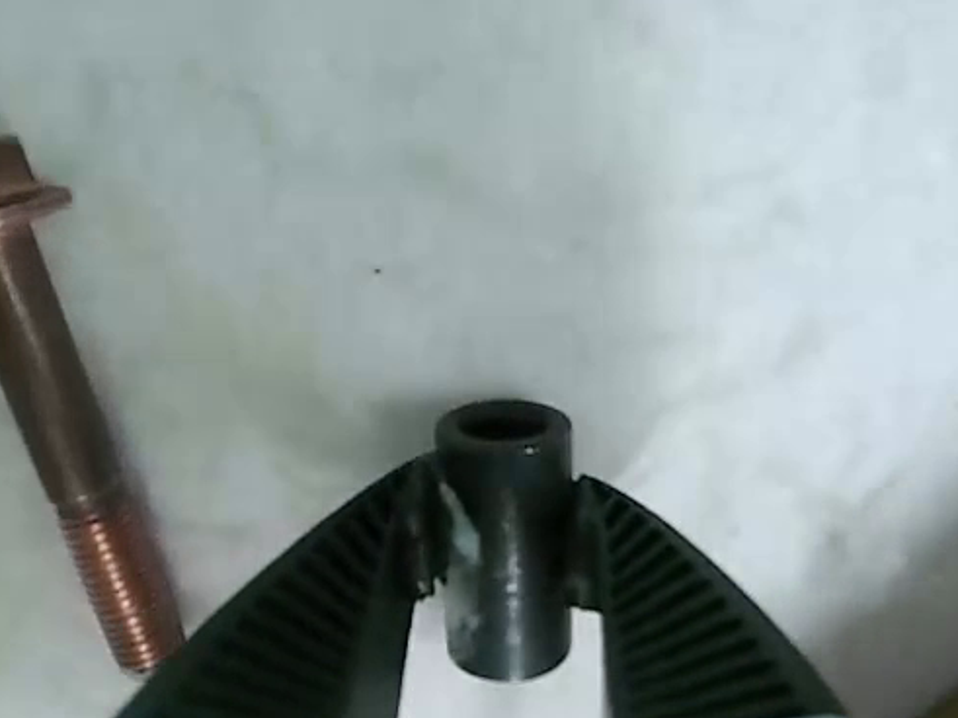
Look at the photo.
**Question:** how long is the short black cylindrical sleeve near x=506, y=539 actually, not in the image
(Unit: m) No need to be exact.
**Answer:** About 0.04 meters, I think.

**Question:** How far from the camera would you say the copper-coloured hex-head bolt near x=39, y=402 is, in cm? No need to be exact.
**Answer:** The camera is 12 centimeters from the copper-coloured hex-head bolt near x=39, y=402.

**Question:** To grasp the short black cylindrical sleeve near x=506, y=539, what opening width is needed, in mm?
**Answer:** Best guess: 18 millimeters.

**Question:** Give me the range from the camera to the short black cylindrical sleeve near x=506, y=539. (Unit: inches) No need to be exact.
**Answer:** About 5 inches from the camera.

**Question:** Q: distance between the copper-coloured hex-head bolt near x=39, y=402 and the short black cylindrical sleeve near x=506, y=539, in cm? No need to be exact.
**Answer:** Looks like 7 centimeters.

